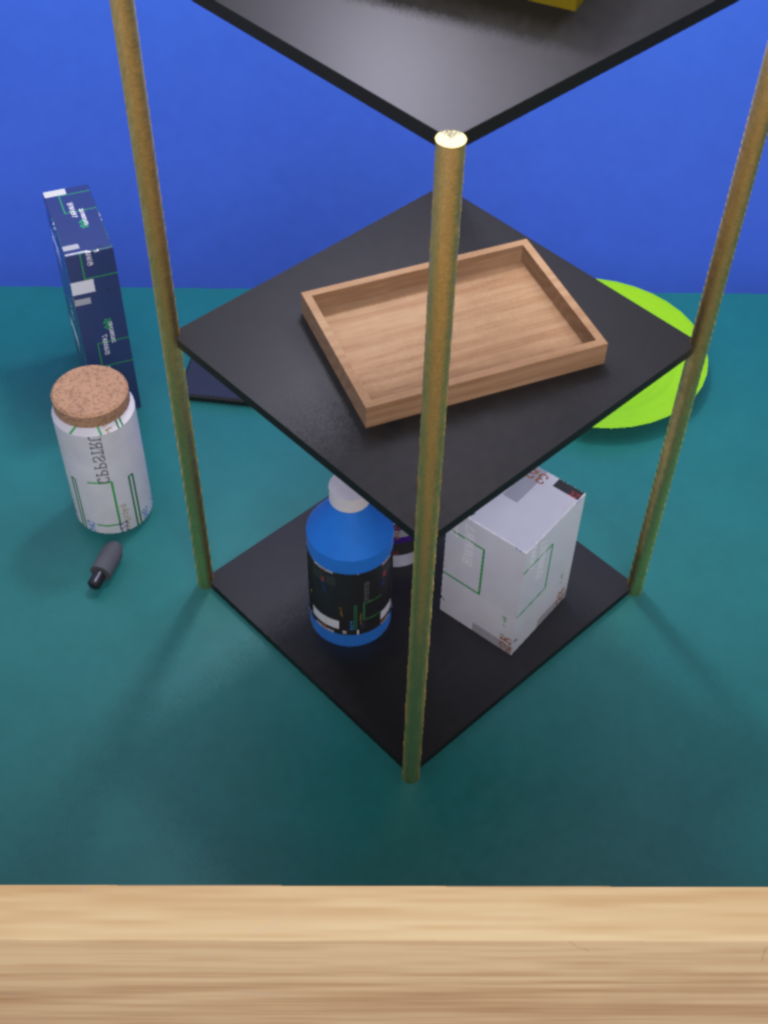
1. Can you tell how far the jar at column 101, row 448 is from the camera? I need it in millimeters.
993 millimeters from the camera.
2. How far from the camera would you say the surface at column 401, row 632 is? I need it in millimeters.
Looks like 1003 millimeters.
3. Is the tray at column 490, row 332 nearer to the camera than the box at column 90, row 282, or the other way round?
It's the tray.
